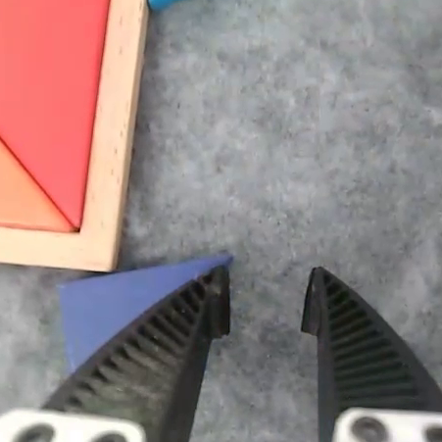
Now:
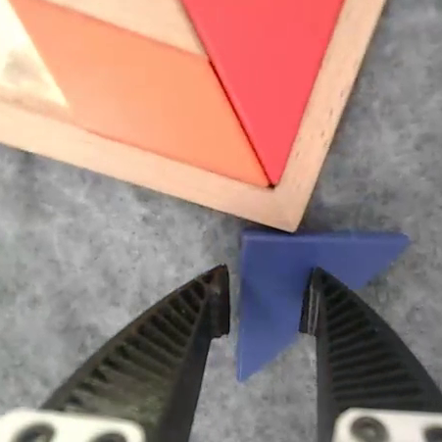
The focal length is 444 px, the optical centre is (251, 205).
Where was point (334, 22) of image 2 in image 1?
[98, 75]
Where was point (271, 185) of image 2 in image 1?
[75, 229]
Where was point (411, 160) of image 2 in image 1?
[215, 183]
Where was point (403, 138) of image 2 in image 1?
[202, 165]
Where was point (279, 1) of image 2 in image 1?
[46, 68]
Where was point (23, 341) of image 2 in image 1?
out of view
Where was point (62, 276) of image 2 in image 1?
out of view
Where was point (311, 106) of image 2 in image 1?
[96, 148]
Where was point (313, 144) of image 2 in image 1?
[107, 182]
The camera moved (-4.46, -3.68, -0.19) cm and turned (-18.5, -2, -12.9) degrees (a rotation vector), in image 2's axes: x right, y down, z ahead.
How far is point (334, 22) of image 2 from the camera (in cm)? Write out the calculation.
In image 1: (98, 75)
Lens distortion: small
With the camera's turn undone = (98, 75) rotated by (18.5, 2, 12.9) degrees = (145, -137)
Disparity in x = 145 - 334 = -189 px
Pixels from centre = 145 - 251 = -106 px
Depth = (focal length · move right - pixels from centre · move ahead) / disparity = (444 · (-4.46) - (-106) · (-0.19)) / (-189) = (-1980.24 - 20.14) / (-189) = -2000.38 / (-189) = 10.6 cm
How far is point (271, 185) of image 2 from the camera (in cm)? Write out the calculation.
In image 1: (75, 229)
Lens distortion: small
With the camera's turn undone = (75, 229) rotated by (18.5, 2, 12.9) degrees = (100, 44)
Disparity in x = 100 - 271 = -171 px
Pixels from centre = 100 - 251 = -151 px
Depth = (focal length · move right - pixels from centre · move ahead) / disparity = (444 · (-4.46) - (-151) · (-0.19)) / (-171) = (-1980.24 - 28.69) / (-171) = -2008.93 / (-171) = 11.7 cm
